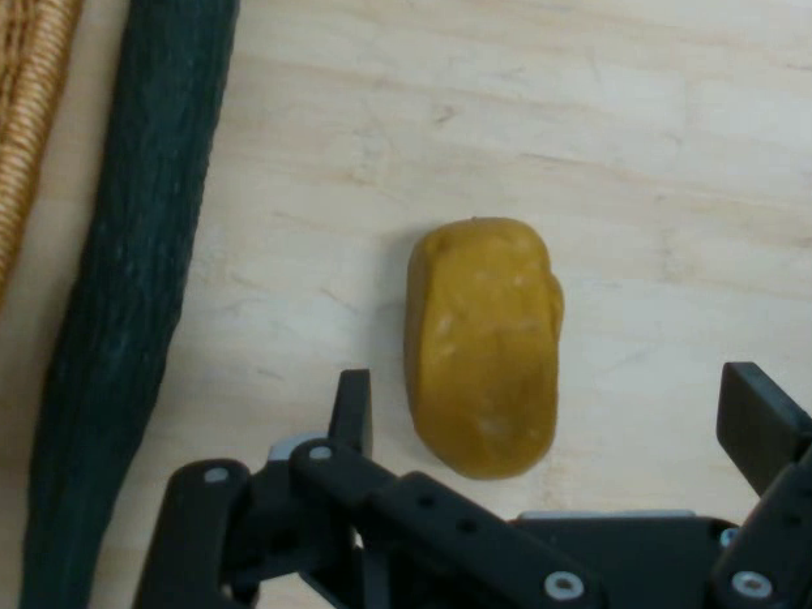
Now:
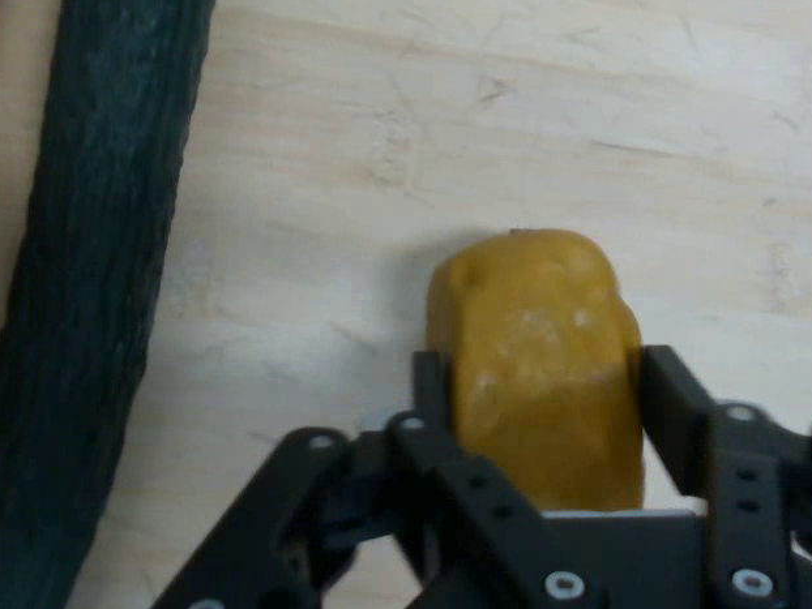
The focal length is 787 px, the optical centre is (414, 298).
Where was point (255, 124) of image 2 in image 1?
[262, 139]
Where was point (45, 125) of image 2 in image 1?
[110, 136]
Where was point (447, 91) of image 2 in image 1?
[408, 115]
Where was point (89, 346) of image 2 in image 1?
[144, 293]
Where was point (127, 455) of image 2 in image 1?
[165, 385]
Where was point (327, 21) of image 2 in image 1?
[316, 63]
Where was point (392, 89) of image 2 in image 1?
[366, 113]
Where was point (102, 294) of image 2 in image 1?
[153, 255]
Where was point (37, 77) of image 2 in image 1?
[98, 104]
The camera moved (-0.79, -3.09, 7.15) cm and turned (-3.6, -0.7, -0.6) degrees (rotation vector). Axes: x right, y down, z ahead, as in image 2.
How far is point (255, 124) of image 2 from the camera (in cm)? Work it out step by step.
In image 1: (262, 139)
Lens distortion: small
With the camera's turn undone = (262, 139) rotated by (3.6, 0.7, 0.6) degrees = (272, 86)
Parallax in y = 86 − 124 = -38 px
Pixels from centre = 86 − 298 = -212 px
Depth = (focal length × move down − pixels from centre × move ahead) ÷ parallax = (787 × (-3.09) − (-212) × 7.15) ÷ (-38) = (-2431.83 − (-1515.8)) ÷ (-38) = -916.03 ÷ (-38) = 24.1 cm
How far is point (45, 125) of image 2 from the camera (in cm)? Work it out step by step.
In image 1: (110, 136)
Lens distortion: small
With the camera's turn undone = (110, 136) rotated by (3.6, 0.7, 0.6) degrees = (118, 81)
Parallax in x = 118 − 45 = 73 px
Pixels from centre = 118 − 414 = -296 px
Depth = (focal length × move right − pixels from centre × move ahead) ÷ parallax = (787 × (-0.79) − (-296) × 7.15) ÷ 73 = (-621.73 − (-2116.4)) ÷ 73 = 1494.67 ÷ 73 = 20.5 cm
